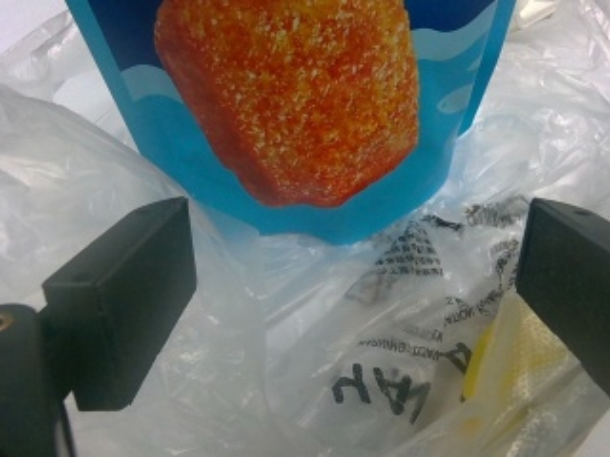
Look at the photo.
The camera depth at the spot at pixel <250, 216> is 16.4 centimetres.
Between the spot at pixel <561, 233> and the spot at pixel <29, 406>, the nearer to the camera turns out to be the spot at pixel <29, 406>.
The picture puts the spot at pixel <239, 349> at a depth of 14.0 centimetres.
